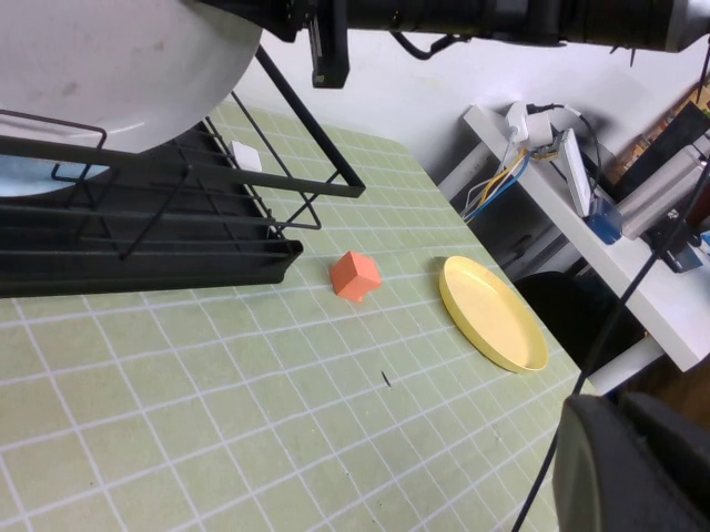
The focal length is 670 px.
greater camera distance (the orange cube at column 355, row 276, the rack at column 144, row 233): The orange cube.
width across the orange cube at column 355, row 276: 5.5 cm.
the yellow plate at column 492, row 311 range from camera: 94.9 cm.
